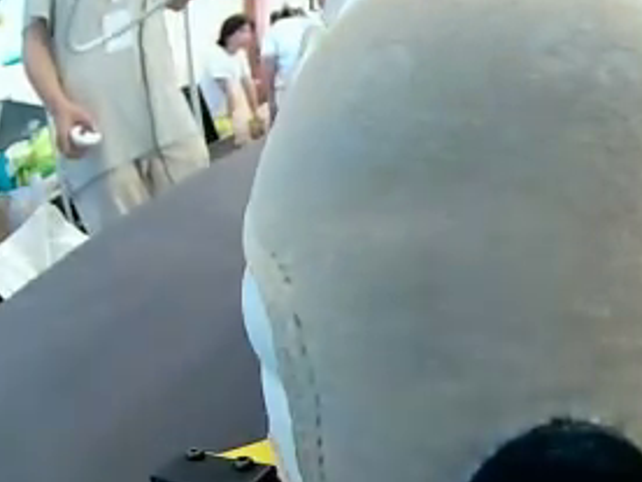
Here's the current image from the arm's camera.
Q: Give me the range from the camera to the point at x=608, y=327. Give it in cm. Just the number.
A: 4.5
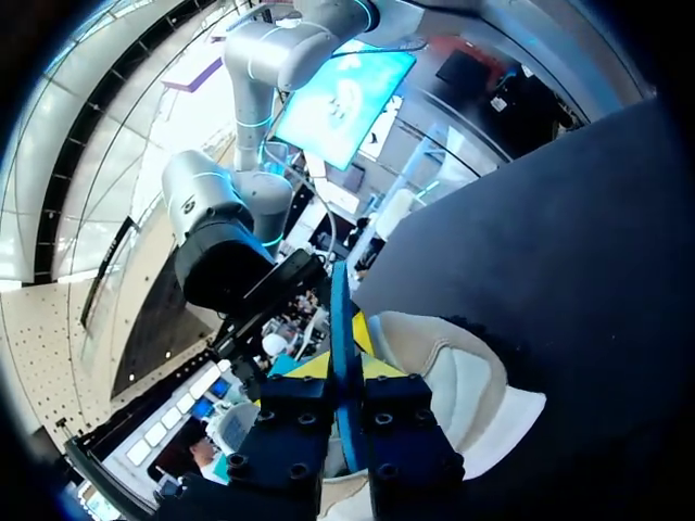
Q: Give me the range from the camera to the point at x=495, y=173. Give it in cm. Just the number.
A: 32.5
